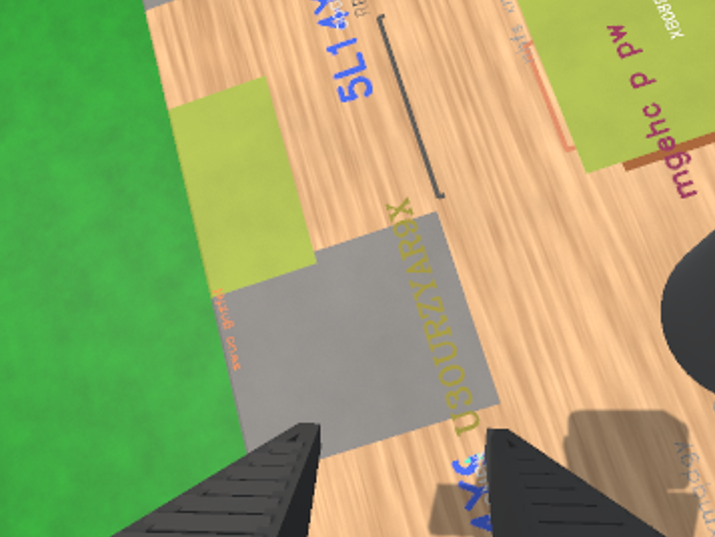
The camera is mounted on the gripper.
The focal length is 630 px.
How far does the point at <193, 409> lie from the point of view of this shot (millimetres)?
roughly 1005mm
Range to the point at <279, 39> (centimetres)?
roughly 37.1cm
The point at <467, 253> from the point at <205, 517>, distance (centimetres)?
roughly 25.6cm
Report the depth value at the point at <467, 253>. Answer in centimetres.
roughly 31.8cm
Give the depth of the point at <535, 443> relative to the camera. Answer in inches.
roughly 11.4in
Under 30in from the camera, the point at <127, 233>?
no
